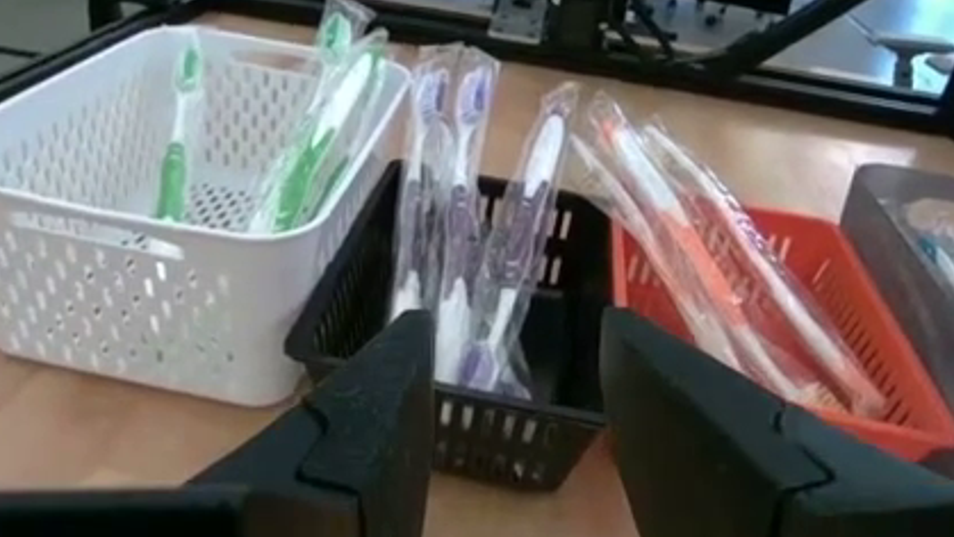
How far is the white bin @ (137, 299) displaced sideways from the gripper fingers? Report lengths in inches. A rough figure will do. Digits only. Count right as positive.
-5

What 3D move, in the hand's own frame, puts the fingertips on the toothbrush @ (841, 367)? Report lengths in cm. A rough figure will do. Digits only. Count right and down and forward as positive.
14, 10, 15

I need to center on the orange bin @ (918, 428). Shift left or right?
right

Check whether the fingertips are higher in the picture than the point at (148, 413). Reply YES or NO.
YES

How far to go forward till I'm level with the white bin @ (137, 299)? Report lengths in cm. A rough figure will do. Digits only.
13

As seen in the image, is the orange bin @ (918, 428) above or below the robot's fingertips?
below

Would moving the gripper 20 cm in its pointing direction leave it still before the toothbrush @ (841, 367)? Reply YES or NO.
NO

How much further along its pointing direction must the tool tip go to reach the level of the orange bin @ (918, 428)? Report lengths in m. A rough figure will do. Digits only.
0.11

